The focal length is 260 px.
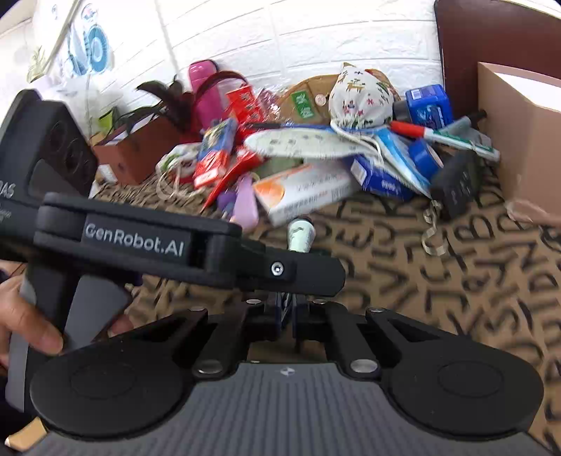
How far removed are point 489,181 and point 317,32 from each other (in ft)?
1.33

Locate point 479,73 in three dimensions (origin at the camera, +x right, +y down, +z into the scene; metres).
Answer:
(0.304, -0.245, 0.278)

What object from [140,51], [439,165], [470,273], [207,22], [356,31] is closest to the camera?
[470,273]

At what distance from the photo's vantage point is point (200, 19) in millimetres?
466

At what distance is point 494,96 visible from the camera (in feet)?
0.72

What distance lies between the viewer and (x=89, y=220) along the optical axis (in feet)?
0.21

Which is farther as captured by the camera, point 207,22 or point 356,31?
point 207,22

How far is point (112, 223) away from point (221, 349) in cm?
4.9

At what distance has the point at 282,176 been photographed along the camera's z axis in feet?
0.99

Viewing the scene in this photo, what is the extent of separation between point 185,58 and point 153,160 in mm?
311

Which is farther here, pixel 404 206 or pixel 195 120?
pixel 195 120

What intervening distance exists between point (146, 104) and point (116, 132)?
25.6 centimetres

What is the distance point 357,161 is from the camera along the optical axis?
25.9 cm

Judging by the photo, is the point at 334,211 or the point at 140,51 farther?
the point at 140,51

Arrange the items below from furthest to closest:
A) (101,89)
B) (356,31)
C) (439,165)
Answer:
(101,89), (356,31), (439,165)

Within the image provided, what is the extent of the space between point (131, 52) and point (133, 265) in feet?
3.07

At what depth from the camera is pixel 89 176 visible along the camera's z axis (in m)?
0.14

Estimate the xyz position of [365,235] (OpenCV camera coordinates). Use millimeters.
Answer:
(70, 7, 231)

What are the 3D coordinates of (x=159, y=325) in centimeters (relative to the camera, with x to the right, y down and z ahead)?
(-4.2, 3.2, 7.3)

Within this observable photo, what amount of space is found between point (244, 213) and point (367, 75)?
241 mm

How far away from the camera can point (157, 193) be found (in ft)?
1.35

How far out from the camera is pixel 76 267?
0.10 metres

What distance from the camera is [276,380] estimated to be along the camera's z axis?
53 mm
